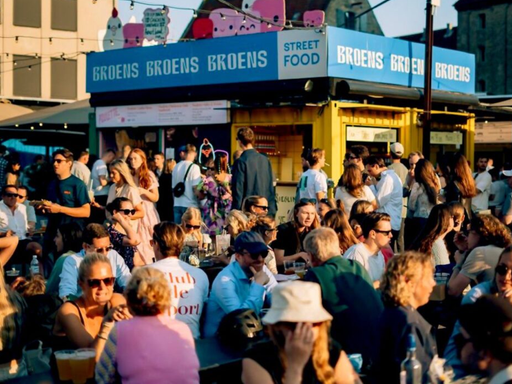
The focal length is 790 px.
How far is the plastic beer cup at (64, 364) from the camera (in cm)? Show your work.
Endpoints: (63, 350), (62, 381)
True span ~ 15.9 cm
Span in pixels = sqrt((63 - 62)**2 + (381 - 350)**2) = 31 px
Depth = focal length * true span / span in pixels = 790 * 15.9 / 31 = 405.2 cm
